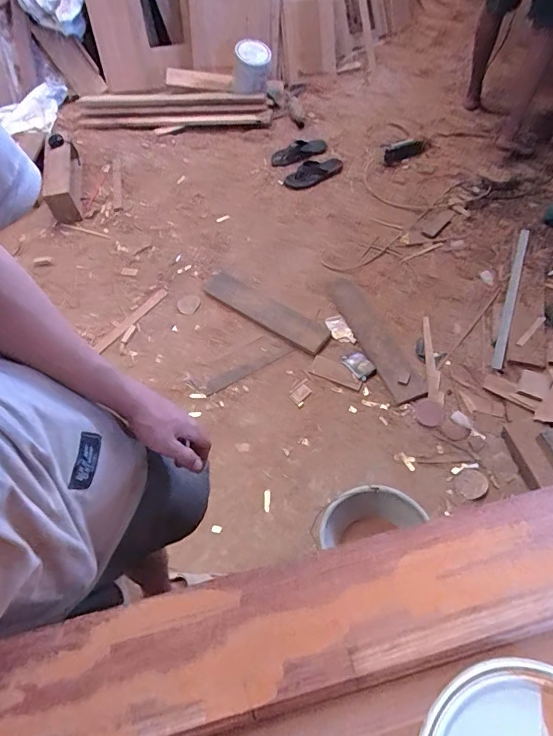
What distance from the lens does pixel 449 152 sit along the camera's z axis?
2201 millimetres

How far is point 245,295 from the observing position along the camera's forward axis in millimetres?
1757

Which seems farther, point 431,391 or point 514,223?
point 514,223

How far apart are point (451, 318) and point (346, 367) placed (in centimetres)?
44.8

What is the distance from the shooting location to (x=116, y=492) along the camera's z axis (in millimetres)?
530

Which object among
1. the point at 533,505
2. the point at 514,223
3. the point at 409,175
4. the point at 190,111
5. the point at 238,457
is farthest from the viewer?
the point at 190,111

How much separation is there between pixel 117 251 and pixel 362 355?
45.06 inches

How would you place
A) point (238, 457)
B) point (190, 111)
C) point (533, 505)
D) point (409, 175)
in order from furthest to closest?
point (190, 111) → point (409, 175) → point (238, 457) → point (533, 505)

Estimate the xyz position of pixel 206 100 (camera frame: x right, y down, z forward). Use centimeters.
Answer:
(-39.2, -149.1, 253.4)

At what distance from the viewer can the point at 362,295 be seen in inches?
67.62

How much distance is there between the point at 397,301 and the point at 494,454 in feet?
2.096

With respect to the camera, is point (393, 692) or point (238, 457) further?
point (238, 457)

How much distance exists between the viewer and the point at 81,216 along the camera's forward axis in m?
2.075

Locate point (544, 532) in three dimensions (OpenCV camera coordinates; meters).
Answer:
(0.249, 0.153, 0.423)

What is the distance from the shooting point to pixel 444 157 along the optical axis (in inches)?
86.69

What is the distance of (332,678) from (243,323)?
1376mm

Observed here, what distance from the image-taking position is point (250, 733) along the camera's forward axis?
14.23 inches

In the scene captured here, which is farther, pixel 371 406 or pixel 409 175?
pixel 409 175

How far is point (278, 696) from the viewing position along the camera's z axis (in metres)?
0.365

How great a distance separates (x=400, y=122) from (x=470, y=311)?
133.6 centimetres

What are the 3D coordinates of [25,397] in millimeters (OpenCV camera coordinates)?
(-220, 26, 399)

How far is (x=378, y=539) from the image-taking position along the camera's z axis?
426mm

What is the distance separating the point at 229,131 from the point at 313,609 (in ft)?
8.367
